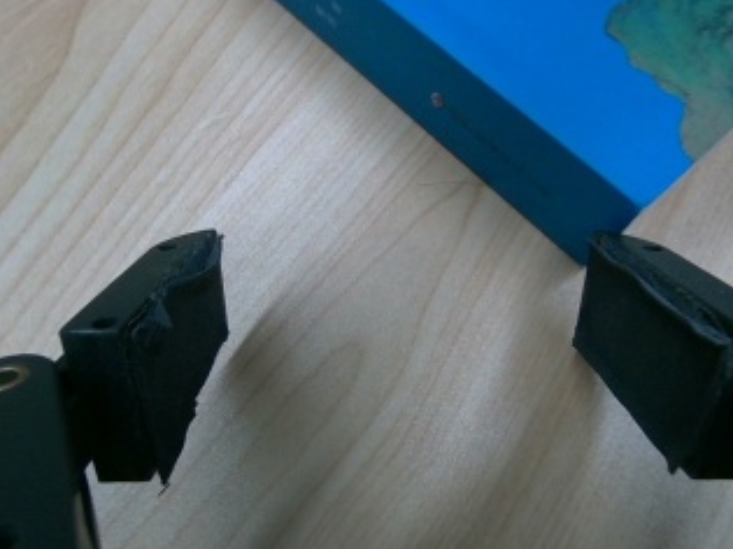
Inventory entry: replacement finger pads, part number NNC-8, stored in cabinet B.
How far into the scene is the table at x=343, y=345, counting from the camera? ~11 centimeters
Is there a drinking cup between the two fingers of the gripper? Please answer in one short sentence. No, there is no drinking cup between the fingers.
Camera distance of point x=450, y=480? ~10 centimeters
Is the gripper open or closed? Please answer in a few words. The gripper is open.
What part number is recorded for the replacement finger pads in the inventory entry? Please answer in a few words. Part number NNC-8
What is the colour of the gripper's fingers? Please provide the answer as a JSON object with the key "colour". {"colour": "black"}
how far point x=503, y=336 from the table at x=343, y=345 ~3 centimeters
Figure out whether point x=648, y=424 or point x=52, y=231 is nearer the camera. point x=648, y=424
